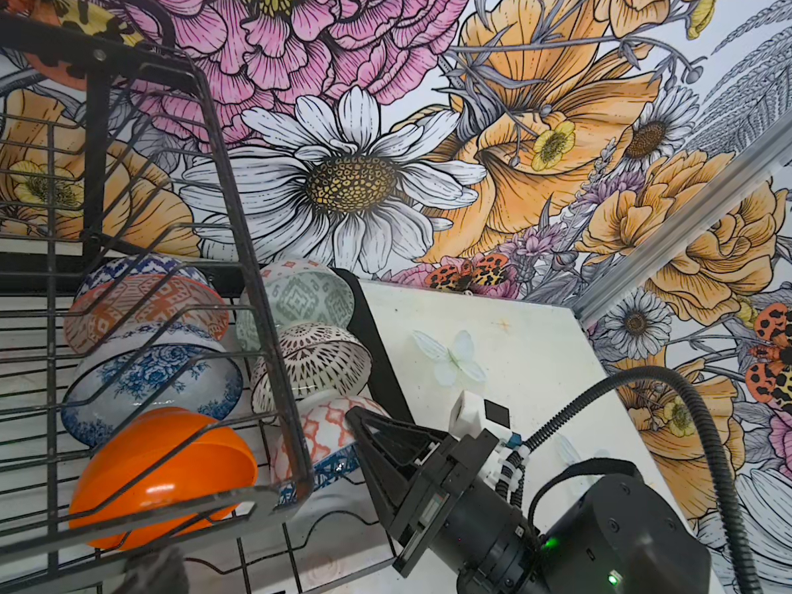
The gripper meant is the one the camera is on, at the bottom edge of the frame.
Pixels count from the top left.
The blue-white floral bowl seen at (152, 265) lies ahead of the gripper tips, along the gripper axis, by 25.5 centimeters.
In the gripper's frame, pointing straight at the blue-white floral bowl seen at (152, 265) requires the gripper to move down.
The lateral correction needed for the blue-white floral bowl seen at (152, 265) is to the left.
